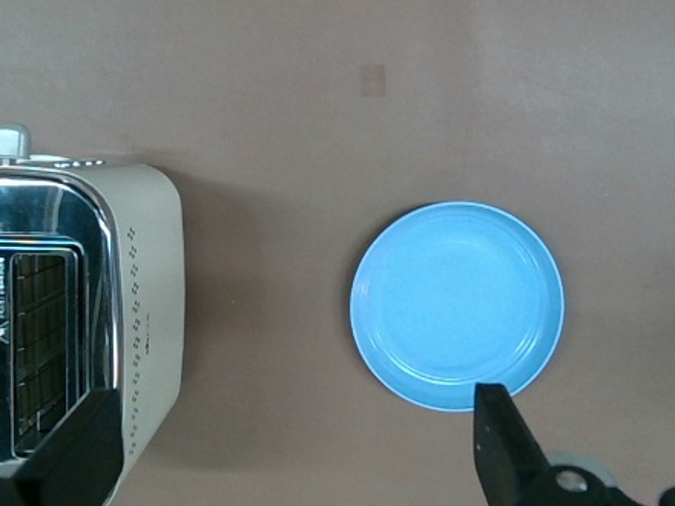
If the gripper swept sideways toward the toaster, which of its sides, left or right, would the gripper reach last, as seen from the camera? Left
Would a rule saying the gripper must be to the left of the toaster, in the camera's view, be satisfied? No
If the camera pans left, will the blue plate at pixel [459, 287] drift toward the middle of the frame? No
